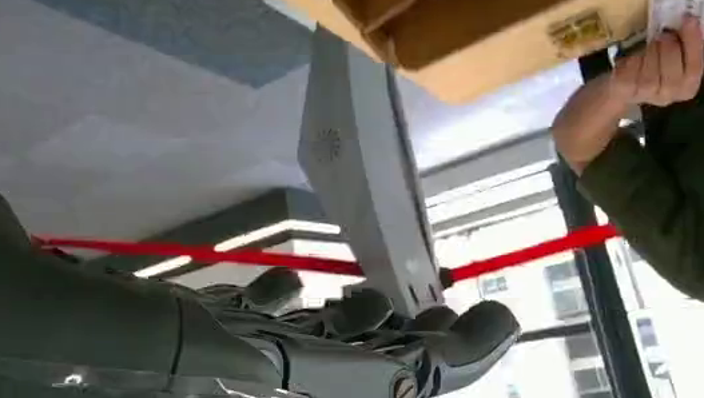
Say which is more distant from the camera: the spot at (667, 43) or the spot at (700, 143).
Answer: the spot at (700, 143)
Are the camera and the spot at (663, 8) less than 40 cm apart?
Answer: no
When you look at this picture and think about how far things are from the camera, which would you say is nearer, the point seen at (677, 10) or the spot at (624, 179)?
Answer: the point seen at (677, 10)
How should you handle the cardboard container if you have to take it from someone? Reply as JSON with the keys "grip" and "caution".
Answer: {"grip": "support it from underneath or hold it by opposite sides", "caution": "avoid squeezing hard enough to crush the cardboard, and keep clear of the person's hand"}
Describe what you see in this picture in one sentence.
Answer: A dark robotic hand is in the foreground near a pale grey panel-like object and a red strap, while a person's hand and a brown cardboard box are at the top, with bright windows behind.
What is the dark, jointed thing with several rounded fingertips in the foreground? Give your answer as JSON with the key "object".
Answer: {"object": "robotic hand"}
